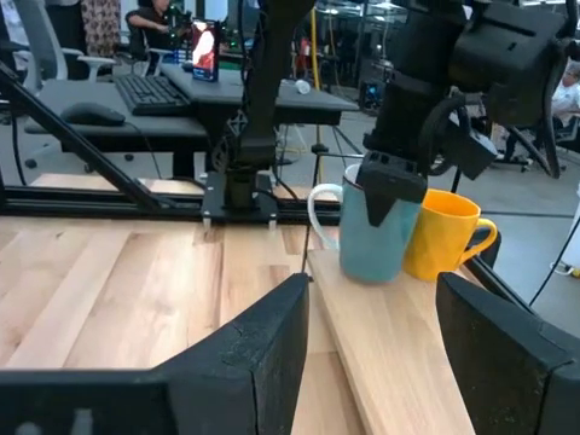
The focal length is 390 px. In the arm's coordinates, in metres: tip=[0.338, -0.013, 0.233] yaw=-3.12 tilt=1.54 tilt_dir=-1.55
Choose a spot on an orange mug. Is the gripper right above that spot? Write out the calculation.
Orange mug: pixel (448, 222)
Going straight down, the gripper lands: below the picture
Gap right in the picture ~ 0.131 m
Gap up in the picture ~ 0.329 m
Picture right, in the arm's axes = (cos(yaw), sin(yaw)) = (cos(-3.12), sin(-3.12)) = (-1.000, -0.022)
Picture up, in the arm's axes = (-sin(yaw), cos(yaw)) = (0.022, -1.000)
Move = gap right * picture right + gap up * picture up = 0.131 * (-1.000, -0.022) + 0.329 * (0.022, -1.000) = (-0.124, -0.332) m
New position = tip + move = (0.338, -0.013) + (-0.124, -0.332) = (0.214, -0.345) m
Length of the move = sqrt((-0.124)**2 + (-0.332)**2) = 0.354 m
Lined up (within 0.02 m)? 0.354 >= 0.02, so no
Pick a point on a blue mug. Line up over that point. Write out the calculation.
Blue mug: pixel (371, 247)
Going straight down, the gripper lands: below the picture
Gap right in the picture ~ 0.044 m
Gap up in the picture ~ 0.301 m
Picture right, in the arm's axes = (cos(yaw), sin(yaw)) = (cos(-3.12), sin(-3.12)) = (-1.000, -0.022)
Picture up, in the arm's axes = (-sin(yaw), cos(yaw)) = (0.022, -1.000)
Move = gap right * picture right + gap up * picture up = 0.044 * (-1.000, -0.022) + 0.301 * (0.022, -1.000) = (-0.037, -0.302) m
New position = tip + move = (0.338, -0.013) + (-0.037, -0.302) = (0.301, -0.315) m
Length of the move = sqrt((-0.037)**2 + (-0.302)**2) = 0.304 m
Lined up before the move (within 0.02 m)? 0.304 >= 0.02, so no
